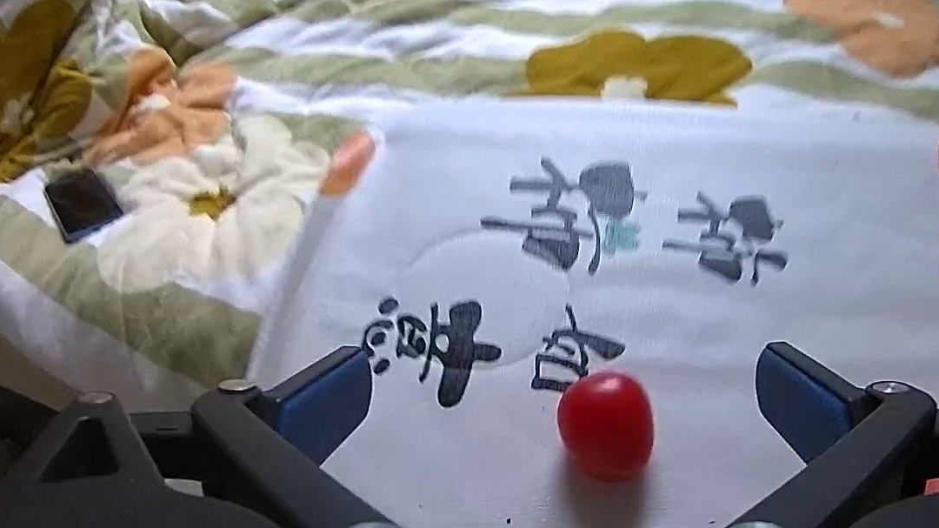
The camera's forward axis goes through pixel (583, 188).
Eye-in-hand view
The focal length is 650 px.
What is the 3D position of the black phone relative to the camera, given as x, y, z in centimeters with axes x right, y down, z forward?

(-55.2, -0.2, 59.4)

